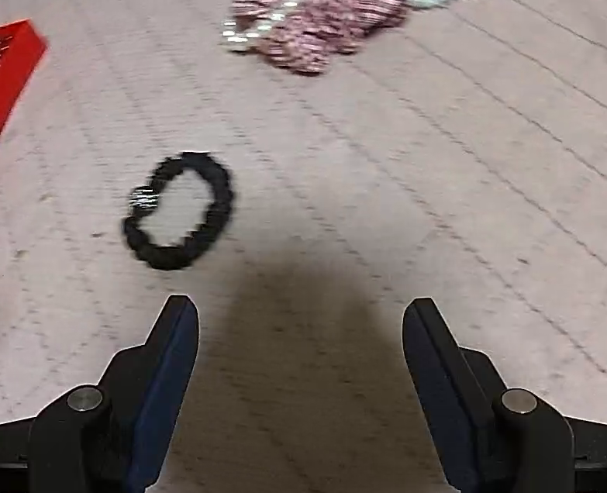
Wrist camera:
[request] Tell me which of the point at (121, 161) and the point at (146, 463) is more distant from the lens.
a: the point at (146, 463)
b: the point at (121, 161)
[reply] b
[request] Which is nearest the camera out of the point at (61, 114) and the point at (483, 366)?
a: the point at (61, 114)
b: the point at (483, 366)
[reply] b
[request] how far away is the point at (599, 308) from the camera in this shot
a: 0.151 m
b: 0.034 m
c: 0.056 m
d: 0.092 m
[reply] a
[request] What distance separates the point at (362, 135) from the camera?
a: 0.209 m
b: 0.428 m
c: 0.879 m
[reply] a
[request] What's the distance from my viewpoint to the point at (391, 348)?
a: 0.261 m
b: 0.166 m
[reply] b
